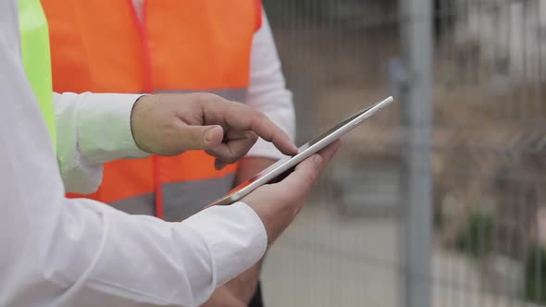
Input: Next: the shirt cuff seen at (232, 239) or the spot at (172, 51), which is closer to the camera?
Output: shirt cuff seen at (232, 239)
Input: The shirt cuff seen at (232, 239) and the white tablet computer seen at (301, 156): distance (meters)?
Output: 0.17
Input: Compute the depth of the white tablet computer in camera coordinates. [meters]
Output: 1.47
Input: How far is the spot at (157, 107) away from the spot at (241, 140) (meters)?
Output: 0.12
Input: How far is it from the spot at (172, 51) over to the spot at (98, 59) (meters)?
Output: 0.13
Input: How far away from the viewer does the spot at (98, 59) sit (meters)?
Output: 1.71
